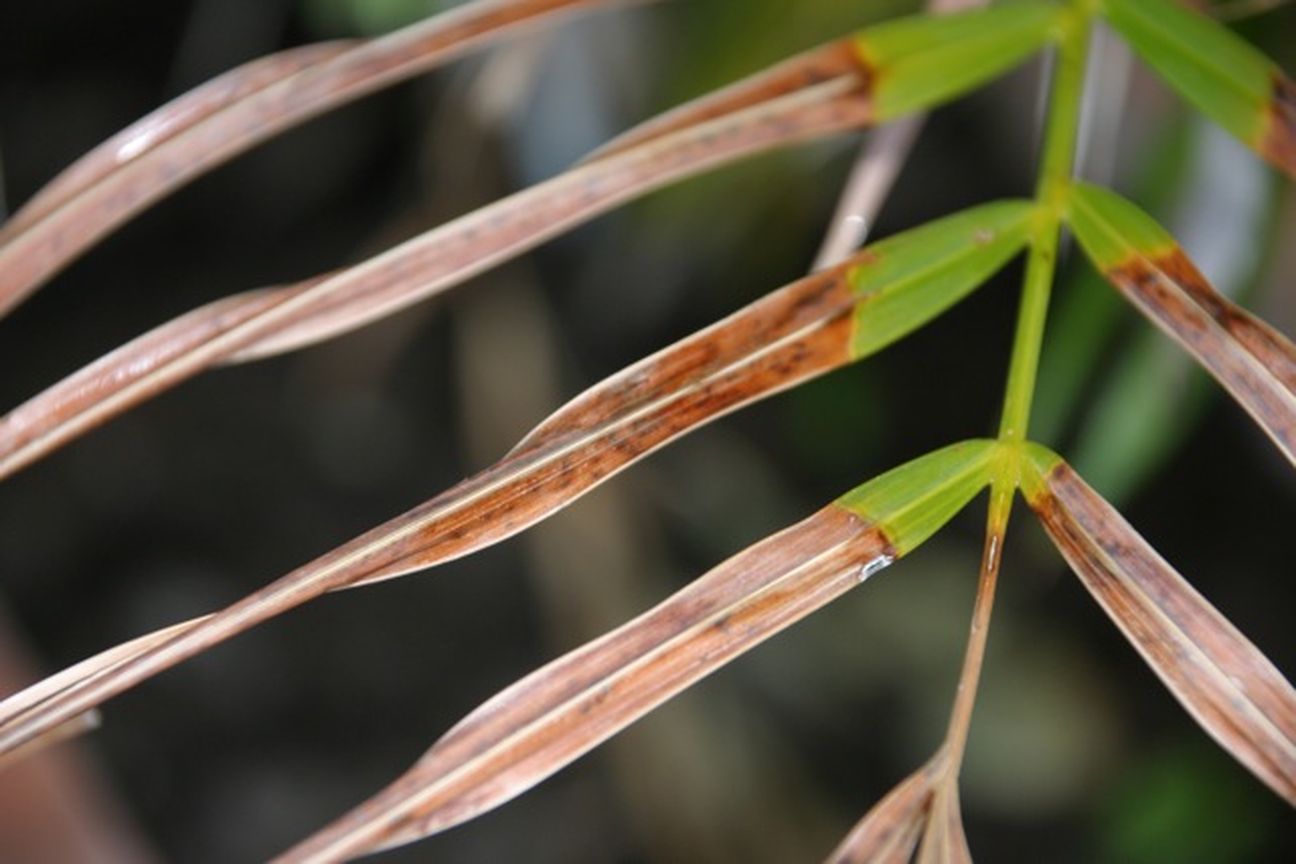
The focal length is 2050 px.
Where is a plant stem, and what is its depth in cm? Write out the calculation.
Position in the image: (979, 624)
Opposite edges: (952, 771), (1005, 482)
Apparent span = √((1005 − 952)² + (771 − 482)²) = 294 px
Actual span ≈ 4.3 cm
Distance from the camera = focal length × actual span ÷ apparent span = 2050 × 4.3 ÷ 294 = 30.0 cm
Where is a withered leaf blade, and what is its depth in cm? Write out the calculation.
Position in the image: (1191, 310)
Opposite edges: (1074, 189), (1294, 464)
Apparent span = √((1294 − 1074)² + (464 − 189)²) = 352 px
Actual span ≈ 5.7 cm
Distance from the camera = focal length × actual span ÷ apparent span = 2050 × 5.7 ÷ 352 = 33.2 cm
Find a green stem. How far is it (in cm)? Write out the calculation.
Position in the image: (1047, 219)
Opposite edges: (1011, 442), (1084, 1)
Apparent span = √((1084 − 1011)² + (442 − 1)²) = 447 px
Actual span ≈ 8.0 cm
Distance from the camera = focal length × actual span ÷ apparent span = 2050 × 8.0 ÷ 447 = 36.7 cm
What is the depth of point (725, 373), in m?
0.324
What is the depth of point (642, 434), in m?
0.312
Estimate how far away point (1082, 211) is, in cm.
36.2
